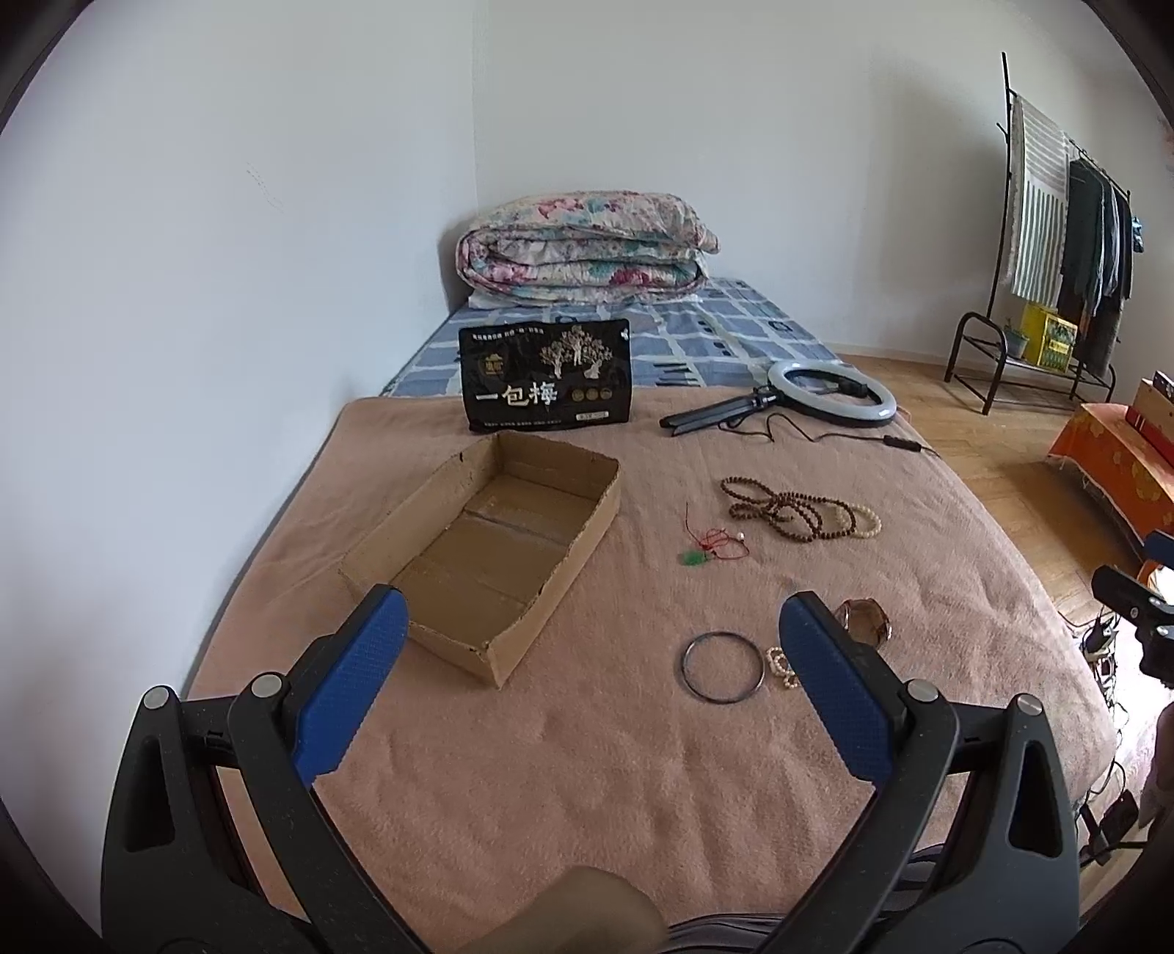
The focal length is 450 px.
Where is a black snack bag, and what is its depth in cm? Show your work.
Position in the image: (536, 376)
Edge pixels: (461, 379), (631, 372)
Size in the image = sqrt((631 - 461)^2 + (379 - 372)^2) = 170 px
True size: about 23.3 cm
Depth = focal length * true size / size in the image = 450 * 23.3 / 170 = 61.7 cm
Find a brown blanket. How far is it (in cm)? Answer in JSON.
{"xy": [467, 793], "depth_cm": 24.6}
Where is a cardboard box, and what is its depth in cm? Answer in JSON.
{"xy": [483, 551], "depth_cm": 43.8}
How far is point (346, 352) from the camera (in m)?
0.676
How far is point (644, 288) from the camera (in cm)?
122.4
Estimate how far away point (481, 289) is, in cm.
118.2
